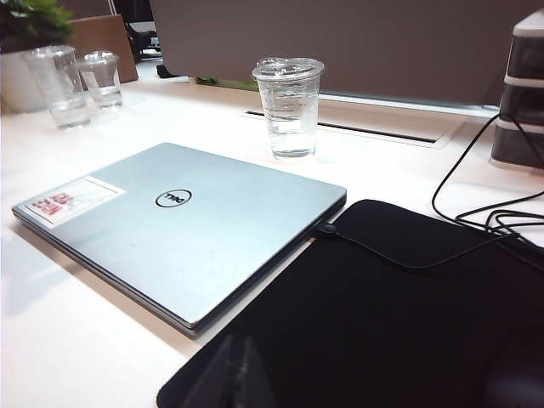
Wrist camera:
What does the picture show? A closed silver Dell laptop sits on a white desk beside a black mat, with clear plastic cups and a black cable nearby.
For point (484, 99) and the black mat located at (382, 315), how much farther from the camera is the first? Give it in cm. With the black mat located at (382, 315) set to zero depth, point (484, 99) sits at 32.5 centimeters.
Tell me if the laptop located at (179, 221) is beyond 60 centimeters from the camera. Reply YES or NO. NO
Depth to point (283, 256), please. Give it in cm. In camera coordinates, point (283, 256) has a depth of 34.4 centimeters.
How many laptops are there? There is one laptop.
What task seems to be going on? Unclear; nothing is being held
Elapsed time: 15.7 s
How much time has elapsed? 15.7 seconds
What depth does the camera see the cup located at (289, 105) at? Give it in cm. In camera coordinates, the cup located at (289, 105) has a depth of 49.8 centimeters.
